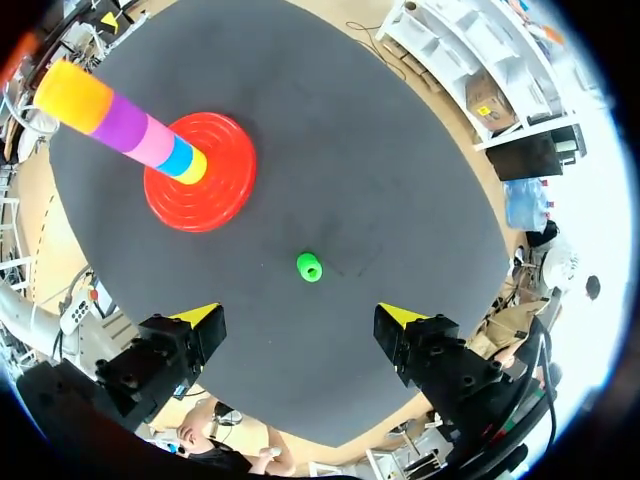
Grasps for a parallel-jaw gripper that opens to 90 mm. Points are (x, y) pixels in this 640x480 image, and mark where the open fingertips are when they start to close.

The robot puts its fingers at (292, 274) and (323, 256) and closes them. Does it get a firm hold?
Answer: Yes

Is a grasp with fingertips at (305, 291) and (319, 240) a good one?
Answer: Yes

